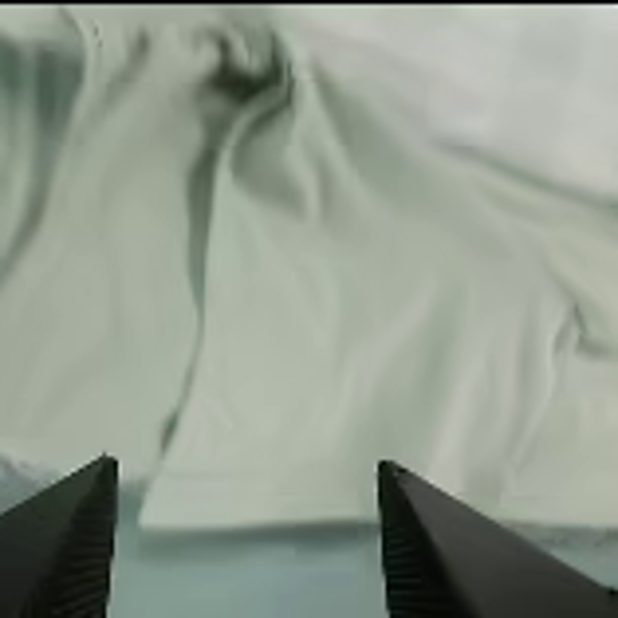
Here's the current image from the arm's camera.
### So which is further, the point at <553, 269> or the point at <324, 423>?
It's the point at <553, 269>.

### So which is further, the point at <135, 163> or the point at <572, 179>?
It's the point at <572, 179>.

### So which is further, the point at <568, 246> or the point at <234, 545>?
It's the point at <568, 246>.

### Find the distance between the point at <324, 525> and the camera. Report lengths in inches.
The point at <324, 525> sits about 15.0 inches away.

